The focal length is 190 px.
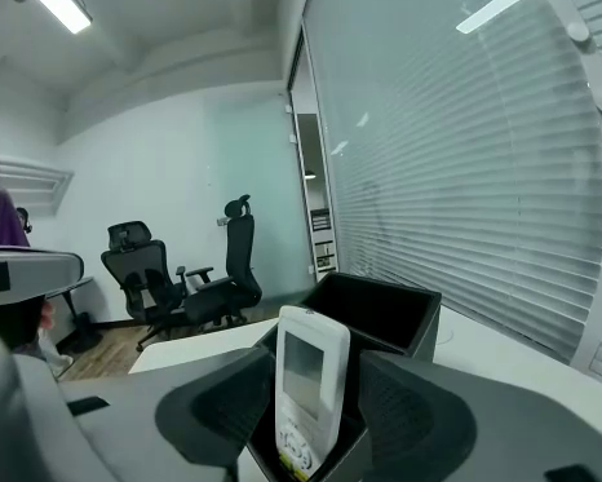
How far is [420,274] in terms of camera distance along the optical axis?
0.51 metres

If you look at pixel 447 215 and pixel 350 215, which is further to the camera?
pixel 350 215

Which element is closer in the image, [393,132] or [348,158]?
[393,132]

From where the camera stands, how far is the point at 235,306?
131.1 centimetres

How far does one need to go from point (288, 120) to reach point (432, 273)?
2.08m

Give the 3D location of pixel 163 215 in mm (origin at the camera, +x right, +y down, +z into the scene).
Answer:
(-1486, -300, 1888)

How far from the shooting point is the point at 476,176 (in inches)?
11.73

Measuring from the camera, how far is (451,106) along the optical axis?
309 mm

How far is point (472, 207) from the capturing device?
0.32 metres

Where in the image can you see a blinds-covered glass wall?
(478, 153)

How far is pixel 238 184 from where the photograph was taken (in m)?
1.96

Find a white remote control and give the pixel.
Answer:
(306, 383)

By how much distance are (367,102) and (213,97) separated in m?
1.98

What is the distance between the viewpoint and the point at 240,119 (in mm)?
1867

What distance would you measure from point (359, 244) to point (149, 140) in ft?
7.92

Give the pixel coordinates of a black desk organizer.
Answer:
[385, 309]

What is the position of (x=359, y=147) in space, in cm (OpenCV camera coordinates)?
(23.3, -38.1, 73.9)

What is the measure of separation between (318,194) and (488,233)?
1.94 meters

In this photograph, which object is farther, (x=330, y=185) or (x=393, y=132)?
(x=330, y=185)

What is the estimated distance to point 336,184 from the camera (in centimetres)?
105.3
